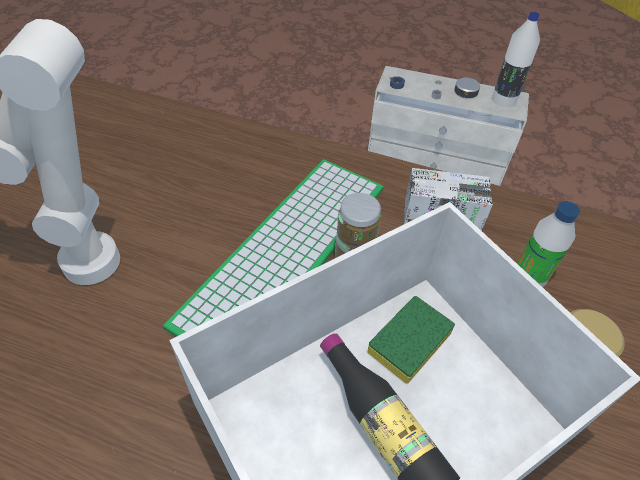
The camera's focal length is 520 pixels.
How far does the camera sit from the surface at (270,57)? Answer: 292.8 centimetres
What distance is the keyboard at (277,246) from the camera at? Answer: 84.2 centimetres
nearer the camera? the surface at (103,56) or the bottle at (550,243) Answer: The bottle at (550,243)
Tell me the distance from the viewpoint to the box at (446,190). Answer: 85.1 centimetres
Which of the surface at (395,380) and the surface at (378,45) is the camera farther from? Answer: The surface at (378,45)
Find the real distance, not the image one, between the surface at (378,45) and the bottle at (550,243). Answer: 256.8 centimetres
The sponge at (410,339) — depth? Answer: 72.4 centimetres
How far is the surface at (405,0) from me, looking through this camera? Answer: 341.6 centimetres
